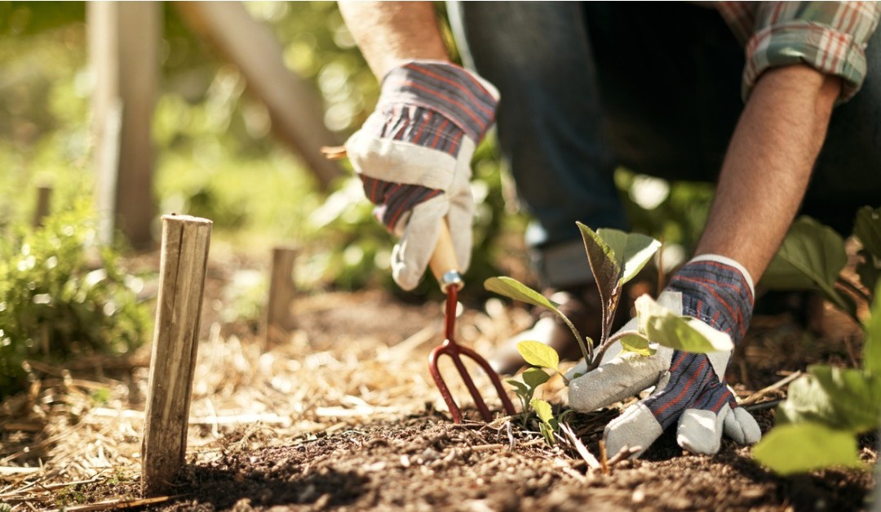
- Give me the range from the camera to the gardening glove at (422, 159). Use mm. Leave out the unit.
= 929
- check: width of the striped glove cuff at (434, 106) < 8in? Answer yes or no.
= Yes.
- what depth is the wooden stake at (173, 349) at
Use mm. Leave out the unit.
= 815
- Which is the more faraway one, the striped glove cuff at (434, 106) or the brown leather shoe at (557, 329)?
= brown leather shoe
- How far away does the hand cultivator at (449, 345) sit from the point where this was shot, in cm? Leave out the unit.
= 92.9
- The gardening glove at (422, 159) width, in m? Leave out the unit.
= 0.111
